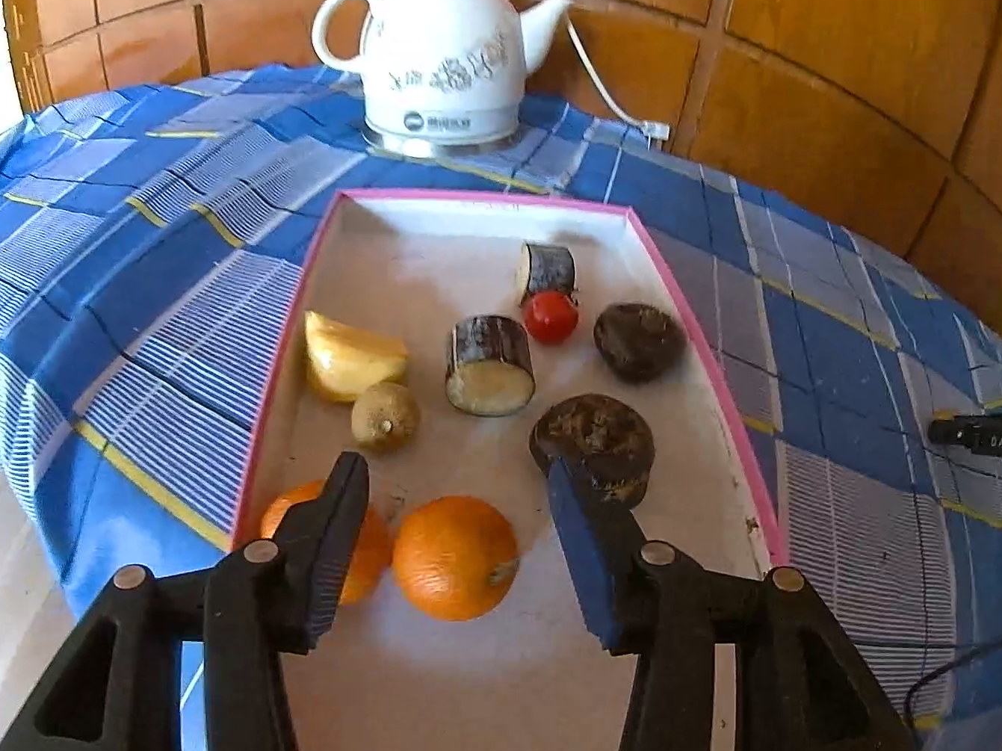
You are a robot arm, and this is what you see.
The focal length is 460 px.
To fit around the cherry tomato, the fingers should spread 26 mm.
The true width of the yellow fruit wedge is 39 mm.
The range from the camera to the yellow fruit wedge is 179 mm.
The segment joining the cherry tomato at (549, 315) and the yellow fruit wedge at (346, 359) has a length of 96 mm.
